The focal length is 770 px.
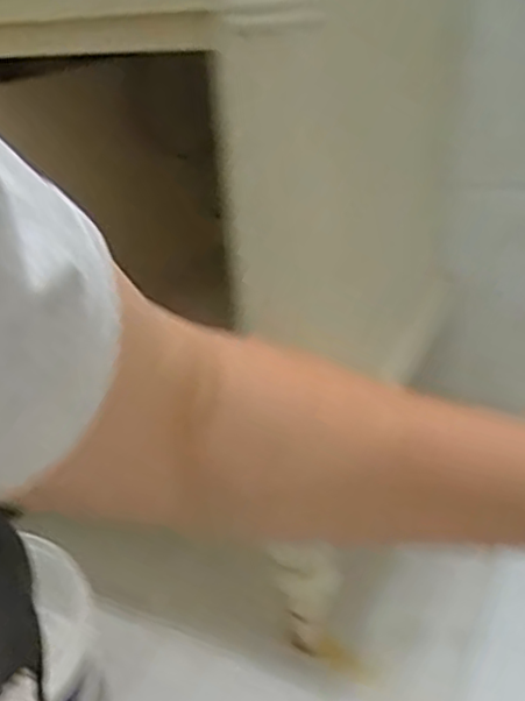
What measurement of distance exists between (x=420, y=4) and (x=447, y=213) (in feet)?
0.938

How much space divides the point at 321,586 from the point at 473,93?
1.617 feet

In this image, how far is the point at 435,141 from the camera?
0.823 meters

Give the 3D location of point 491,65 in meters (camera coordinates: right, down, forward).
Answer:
(0.205, -0.255, 0.689)

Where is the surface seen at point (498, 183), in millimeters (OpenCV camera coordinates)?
(257, -183, 844)

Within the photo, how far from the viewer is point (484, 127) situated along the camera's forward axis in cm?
78.0

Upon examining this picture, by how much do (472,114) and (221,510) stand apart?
23.00 inches

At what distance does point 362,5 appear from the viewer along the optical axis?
2.309 ft

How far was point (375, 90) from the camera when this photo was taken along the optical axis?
797mm

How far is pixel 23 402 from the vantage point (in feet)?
0.649

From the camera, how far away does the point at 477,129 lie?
78.7 cm

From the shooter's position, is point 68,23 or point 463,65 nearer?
point 68,23

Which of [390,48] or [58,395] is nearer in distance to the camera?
[58,395]

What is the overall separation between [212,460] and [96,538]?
507 mm

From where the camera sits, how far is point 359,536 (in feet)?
1.069

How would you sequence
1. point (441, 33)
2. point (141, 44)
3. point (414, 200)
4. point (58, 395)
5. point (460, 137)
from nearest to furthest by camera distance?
point (58, 395), point (141, 44), point (441, 33), point (460, 137), point (414, 200)

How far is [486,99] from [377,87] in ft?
0.372

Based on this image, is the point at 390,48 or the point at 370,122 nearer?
the point at 390,48

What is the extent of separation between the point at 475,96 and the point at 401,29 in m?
0.100

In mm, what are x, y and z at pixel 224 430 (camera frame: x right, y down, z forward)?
(-16, 32, 309)

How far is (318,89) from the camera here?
2.748 ft

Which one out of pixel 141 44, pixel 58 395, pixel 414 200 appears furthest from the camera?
pixel 414 200

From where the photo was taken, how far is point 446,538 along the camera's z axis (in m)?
0.326
